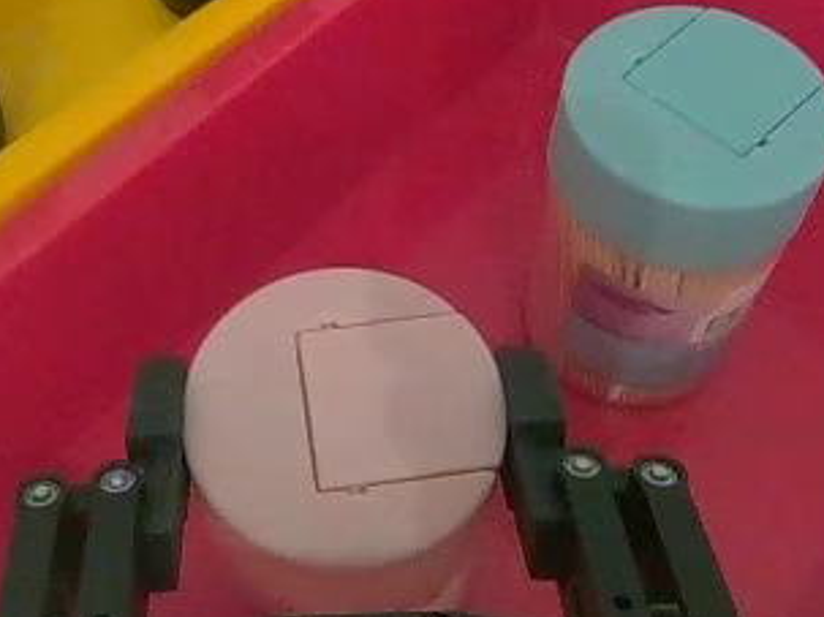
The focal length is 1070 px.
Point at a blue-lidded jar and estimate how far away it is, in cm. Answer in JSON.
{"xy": [697, 126], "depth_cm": 18.9}
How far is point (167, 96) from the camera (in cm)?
22.2
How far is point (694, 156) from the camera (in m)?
0.18
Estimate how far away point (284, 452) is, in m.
0.15
